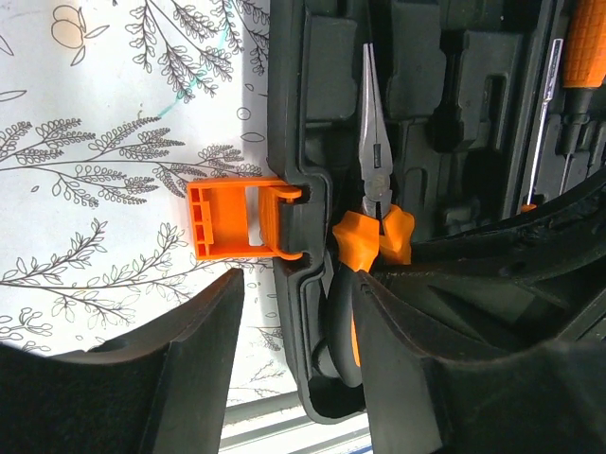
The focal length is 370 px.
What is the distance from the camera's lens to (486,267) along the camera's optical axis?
147 mm

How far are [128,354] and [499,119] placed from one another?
21.6 cm

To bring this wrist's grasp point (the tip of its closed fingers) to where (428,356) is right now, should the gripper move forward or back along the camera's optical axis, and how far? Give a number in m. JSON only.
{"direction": "back", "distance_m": 0.083}

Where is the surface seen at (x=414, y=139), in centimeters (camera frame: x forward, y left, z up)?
(20.4, -6.0, 5.2)

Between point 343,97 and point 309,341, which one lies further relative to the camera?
point 309,341

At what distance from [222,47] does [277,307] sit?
0.435ft

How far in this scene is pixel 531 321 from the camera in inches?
5.66

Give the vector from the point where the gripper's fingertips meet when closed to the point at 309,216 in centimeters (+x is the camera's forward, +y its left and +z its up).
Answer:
(1.0, -0.5, 2.6)

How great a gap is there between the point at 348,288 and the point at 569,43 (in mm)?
208

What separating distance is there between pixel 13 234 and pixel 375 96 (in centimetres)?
15.6

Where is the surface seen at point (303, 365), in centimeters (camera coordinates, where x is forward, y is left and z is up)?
(18.7, 0.1, -6.8)

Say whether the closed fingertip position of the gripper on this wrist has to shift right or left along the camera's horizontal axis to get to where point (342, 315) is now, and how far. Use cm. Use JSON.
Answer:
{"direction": "right", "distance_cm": 2.1}

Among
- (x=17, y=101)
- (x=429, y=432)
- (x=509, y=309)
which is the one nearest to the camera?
(x=429, y=432)

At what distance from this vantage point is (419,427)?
6.8cm

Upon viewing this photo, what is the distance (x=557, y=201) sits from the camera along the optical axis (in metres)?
0.151

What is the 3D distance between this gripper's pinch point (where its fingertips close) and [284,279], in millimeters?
21

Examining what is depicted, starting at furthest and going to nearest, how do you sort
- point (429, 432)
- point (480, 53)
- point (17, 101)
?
point (480, 53), point (17, 101), point (429, 432)

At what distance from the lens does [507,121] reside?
0.207 meters

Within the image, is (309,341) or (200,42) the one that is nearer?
(200,42)

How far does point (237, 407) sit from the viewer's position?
21.6 cm

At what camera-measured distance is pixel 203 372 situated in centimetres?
9.1

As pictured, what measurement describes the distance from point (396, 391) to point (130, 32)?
150mm

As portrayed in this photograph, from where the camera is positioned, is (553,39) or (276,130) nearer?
(276,130)

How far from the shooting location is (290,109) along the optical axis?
0.142m

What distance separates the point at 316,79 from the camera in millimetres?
147

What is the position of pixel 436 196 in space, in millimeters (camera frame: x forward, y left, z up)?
(227, -80, 22)

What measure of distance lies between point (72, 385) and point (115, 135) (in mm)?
124
